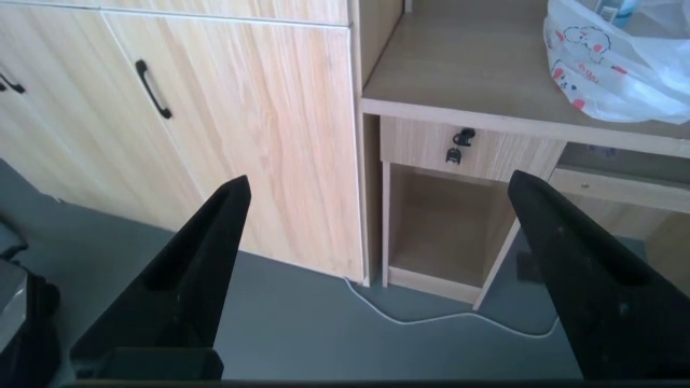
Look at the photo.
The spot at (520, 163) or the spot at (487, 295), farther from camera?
the spot at (487, 295)
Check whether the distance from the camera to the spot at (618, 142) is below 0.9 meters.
yep
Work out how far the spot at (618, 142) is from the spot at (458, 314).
0.62 meters
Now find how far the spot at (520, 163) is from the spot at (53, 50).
0.84 meters
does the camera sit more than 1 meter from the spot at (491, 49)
nope
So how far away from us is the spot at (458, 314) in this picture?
0.95 meters
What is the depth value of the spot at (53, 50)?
0.65 meters
